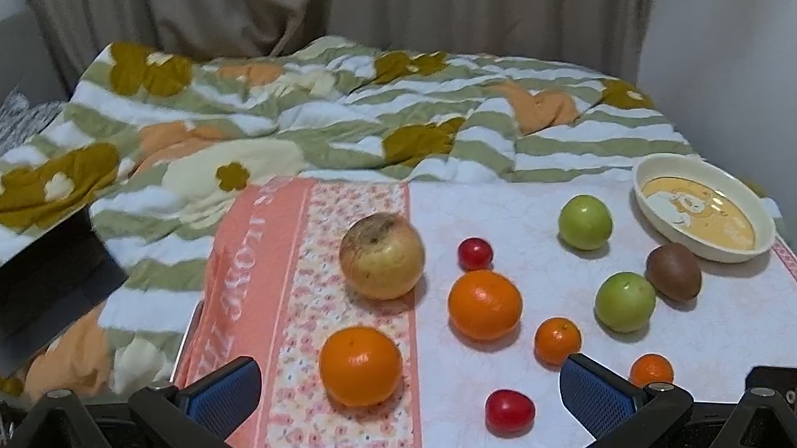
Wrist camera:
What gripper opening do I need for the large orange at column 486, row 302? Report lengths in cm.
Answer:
5.8 cm
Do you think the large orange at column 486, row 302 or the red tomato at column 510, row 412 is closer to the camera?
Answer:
the red tomato
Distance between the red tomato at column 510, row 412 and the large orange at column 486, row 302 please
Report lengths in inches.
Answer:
3.4 in
